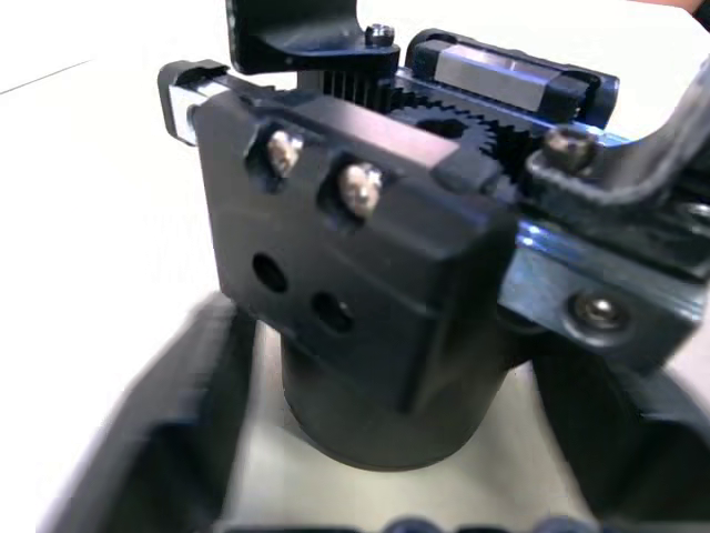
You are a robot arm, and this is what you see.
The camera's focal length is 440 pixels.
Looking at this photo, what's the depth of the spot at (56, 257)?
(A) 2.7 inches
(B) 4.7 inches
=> (B) 4.7 inches
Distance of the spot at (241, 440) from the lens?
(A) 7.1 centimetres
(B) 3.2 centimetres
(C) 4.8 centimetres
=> (A) 7.1 centimetres
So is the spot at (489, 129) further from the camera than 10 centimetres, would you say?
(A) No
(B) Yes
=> (A) No
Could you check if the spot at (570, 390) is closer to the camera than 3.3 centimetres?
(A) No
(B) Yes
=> (A) No
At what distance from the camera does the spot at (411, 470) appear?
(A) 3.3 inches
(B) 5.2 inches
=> (A) 3.3 inches
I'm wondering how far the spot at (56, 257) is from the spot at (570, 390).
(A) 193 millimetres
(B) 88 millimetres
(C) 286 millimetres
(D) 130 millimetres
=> (D) 130 millimetres
